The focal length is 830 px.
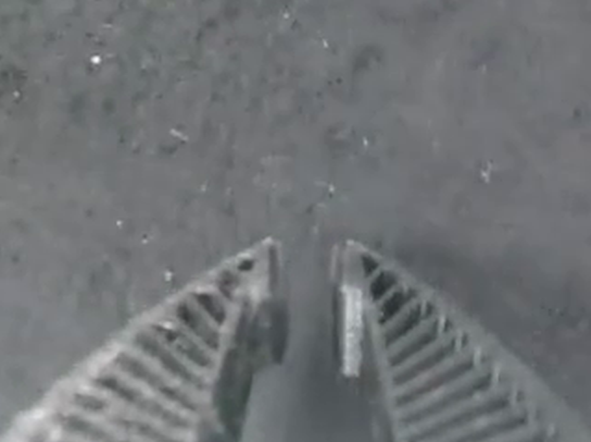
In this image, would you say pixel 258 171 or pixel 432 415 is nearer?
pixel 432 415

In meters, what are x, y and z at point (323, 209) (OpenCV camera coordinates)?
(0.005, -0.002, 0.146)

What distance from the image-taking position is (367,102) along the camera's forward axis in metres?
0.146

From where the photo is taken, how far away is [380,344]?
11.0 cm

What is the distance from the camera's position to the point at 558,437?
0.300ft

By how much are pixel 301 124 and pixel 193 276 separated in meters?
0.032

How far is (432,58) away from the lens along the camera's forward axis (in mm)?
146

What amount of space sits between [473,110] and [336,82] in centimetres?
2.5

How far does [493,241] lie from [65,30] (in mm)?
83

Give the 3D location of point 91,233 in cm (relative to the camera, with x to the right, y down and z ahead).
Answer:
(-3.5, 0.2, 14.7)

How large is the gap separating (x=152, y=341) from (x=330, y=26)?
6.7cm

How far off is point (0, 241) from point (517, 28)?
0.319 ft

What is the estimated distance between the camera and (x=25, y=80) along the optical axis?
14.9cm

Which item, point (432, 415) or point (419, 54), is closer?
point (432, 415)

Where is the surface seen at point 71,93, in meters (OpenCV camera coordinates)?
(-0.039, -0.022, 0.148)

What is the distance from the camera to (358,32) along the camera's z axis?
146 millimetres

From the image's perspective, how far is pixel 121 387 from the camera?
10.3cm

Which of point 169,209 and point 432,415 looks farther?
point 169,209

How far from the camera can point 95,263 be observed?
0.147 meters

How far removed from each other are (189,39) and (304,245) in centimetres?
4.2

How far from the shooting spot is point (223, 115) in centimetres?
14.7
